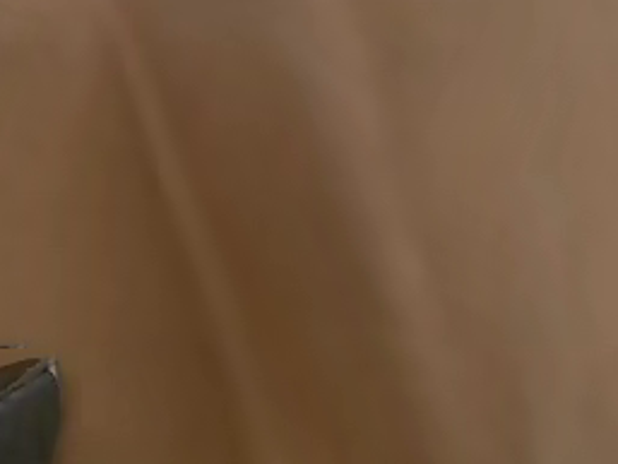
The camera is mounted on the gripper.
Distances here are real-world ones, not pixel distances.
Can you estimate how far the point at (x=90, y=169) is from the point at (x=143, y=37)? Approximately 15 millimetres
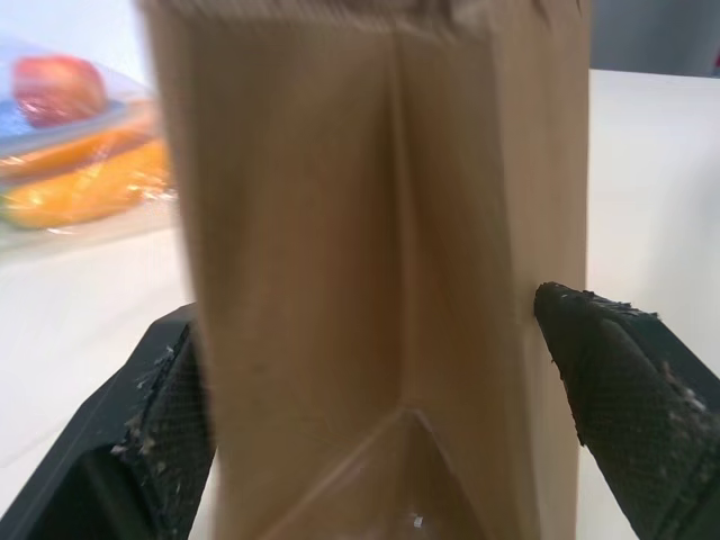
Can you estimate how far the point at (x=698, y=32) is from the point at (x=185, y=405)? Approximately 1088 millimetres
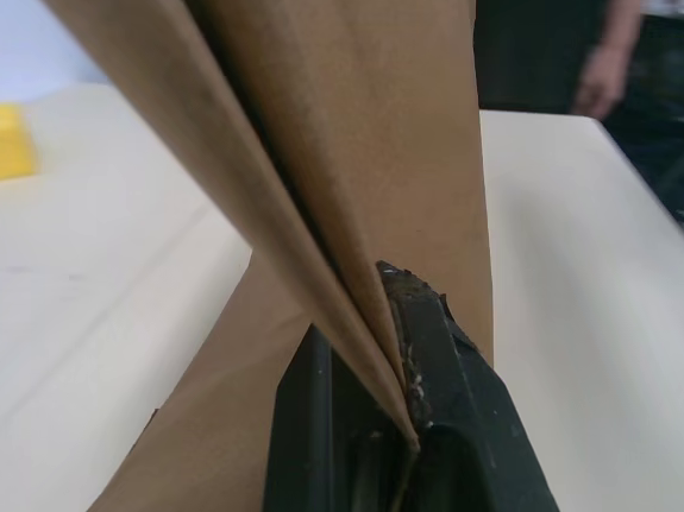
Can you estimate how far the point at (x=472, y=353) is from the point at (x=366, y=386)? Approximately 16 millimetres
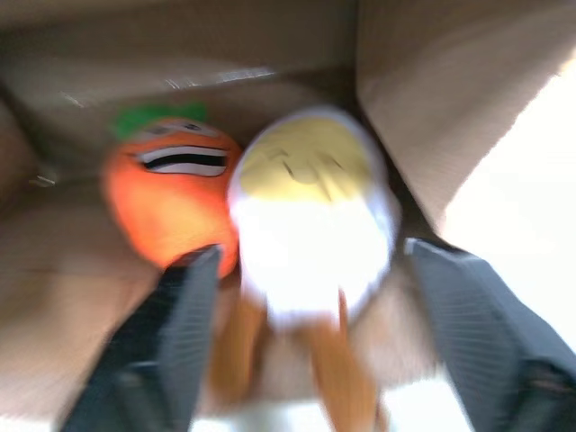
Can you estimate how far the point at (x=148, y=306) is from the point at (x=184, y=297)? Approximately 7 millimetres
